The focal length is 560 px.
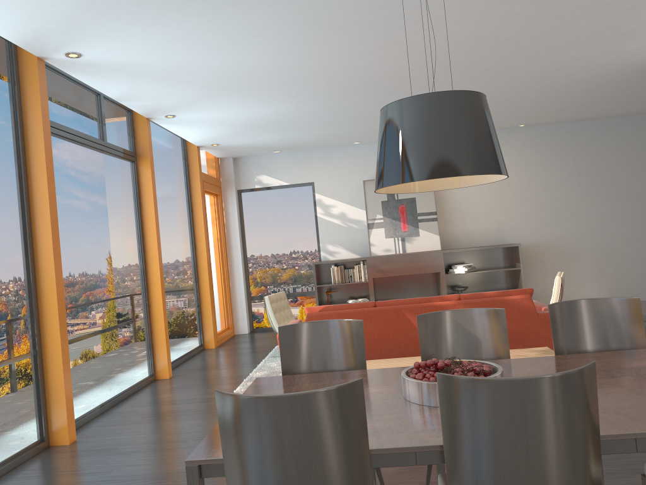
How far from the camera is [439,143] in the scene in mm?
2154

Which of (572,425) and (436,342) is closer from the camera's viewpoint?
(572,425)

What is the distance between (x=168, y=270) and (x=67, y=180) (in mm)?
2530

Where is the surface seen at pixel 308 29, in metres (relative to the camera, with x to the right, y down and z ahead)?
(-0.12, -1.68, 4.51)

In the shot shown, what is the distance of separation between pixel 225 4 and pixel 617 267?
8.26 meters

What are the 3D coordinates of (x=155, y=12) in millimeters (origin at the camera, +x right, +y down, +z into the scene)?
(-1183, -1590, 3953)

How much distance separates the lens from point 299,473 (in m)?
1.65

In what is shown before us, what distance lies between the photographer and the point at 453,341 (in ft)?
10.2

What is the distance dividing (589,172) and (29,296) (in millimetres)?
8737

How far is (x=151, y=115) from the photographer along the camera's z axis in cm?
667

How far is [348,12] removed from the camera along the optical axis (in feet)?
14.0

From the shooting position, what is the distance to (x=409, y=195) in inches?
380

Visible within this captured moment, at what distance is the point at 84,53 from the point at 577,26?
168 inches

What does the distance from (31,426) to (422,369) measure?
135 inches

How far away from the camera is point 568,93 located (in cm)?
754

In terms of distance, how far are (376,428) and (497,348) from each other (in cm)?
126

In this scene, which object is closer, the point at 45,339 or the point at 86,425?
the point at 45,339

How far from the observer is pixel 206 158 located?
9.55 meters

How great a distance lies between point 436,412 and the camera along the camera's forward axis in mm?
2143

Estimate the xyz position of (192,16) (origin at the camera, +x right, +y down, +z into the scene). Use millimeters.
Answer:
(-947, -1609, 4069)

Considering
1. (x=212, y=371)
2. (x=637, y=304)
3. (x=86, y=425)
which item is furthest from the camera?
(x=212, y=371)

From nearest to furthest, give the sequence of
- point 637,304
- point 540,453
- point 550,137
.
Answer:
point 540,453 → point 637,304 → point 550,137

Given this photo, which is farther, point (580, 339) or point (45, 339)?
point (45, 339)
